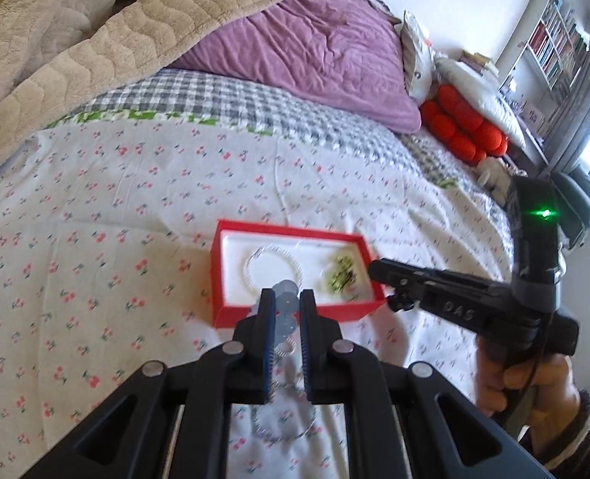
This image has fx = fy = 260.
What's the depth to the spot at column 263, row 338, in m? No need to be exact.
0.08 m
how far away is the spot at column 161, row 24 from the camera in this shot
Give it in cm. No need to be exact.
35 cm
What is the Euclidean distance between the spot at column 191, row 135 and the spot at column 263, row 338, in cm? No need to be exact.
35 cm
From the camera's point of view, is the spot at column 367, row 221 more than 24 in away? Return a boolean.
false
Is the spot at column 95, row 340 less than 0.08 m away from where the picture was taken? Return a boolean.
false
